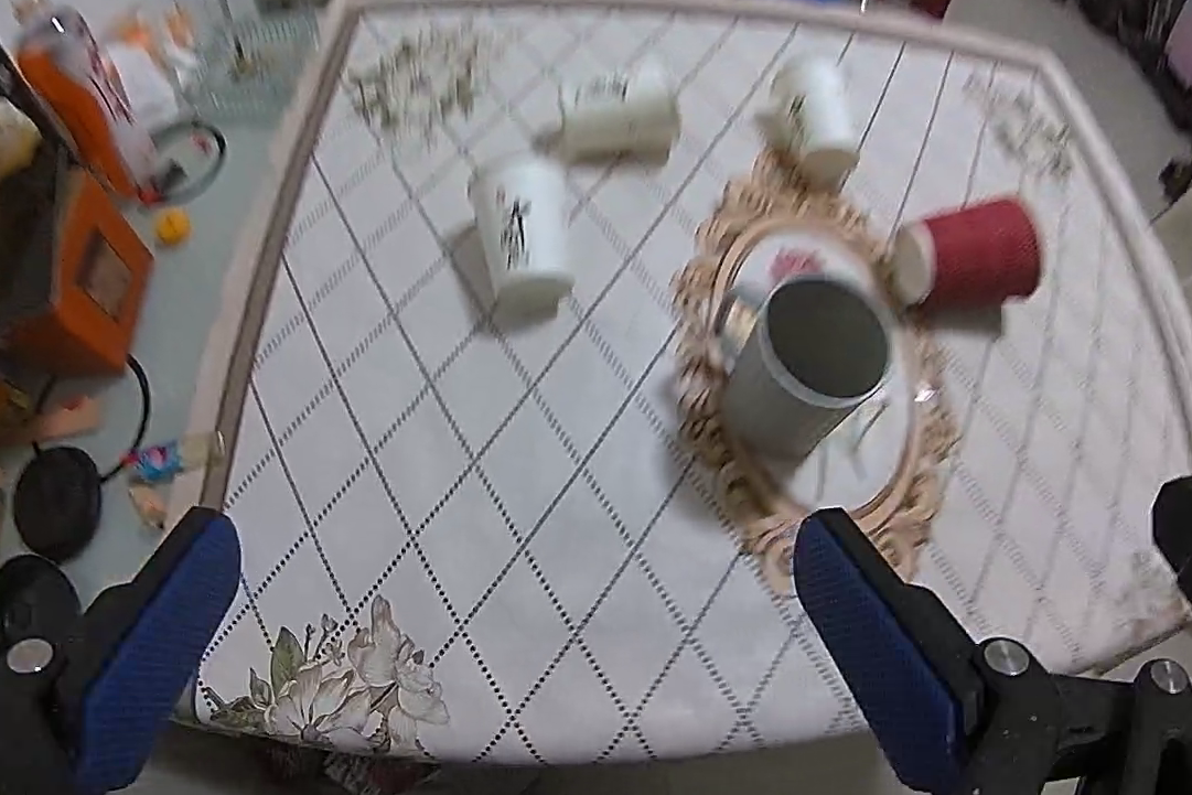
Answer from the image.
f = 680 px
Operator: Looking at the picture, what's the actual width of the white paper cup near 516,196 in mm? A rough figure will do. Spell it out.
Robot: Fifty-eight millimetres.
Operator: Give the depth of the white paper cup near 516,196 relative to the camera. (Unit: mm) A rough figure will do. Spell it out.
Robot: Four hundred fifty-four millimetres.
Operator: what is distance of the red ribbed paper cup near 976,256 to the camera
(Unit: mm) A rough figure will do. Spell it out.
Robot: Four hundred fifteen millimetres.
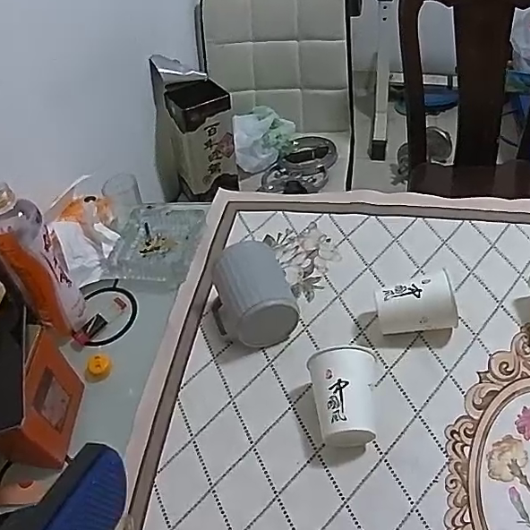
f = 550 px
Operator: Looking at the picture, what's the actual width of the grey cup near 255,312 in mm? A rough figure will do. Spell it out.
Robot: Ninety-one millimetres.
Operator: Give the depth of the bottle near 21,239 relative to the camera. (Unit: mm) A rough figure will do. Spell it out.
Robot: Five hundred forty-one millimetres.
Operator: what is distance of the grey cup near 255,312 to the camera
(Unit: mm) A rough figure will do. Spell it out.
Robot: Six hundred six millimetres.
